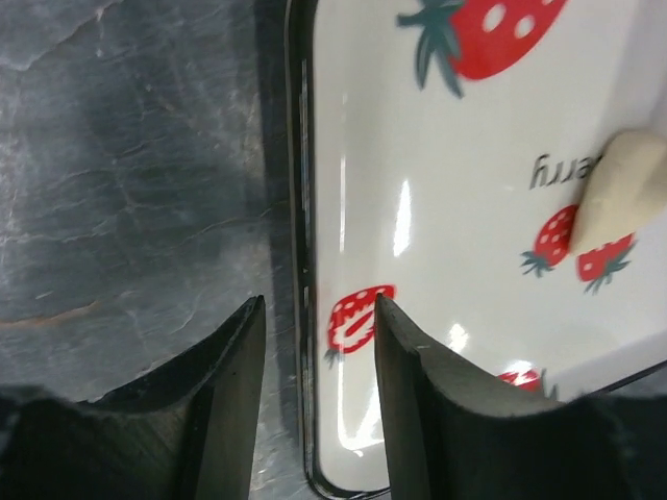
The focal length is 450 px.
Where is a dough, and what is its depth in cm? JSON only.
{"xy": [633, 179], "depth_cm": 22.8}
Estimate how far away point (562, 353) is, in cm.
29.0
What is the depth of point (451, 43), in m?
0.166
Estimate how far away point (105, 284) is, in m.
0.152
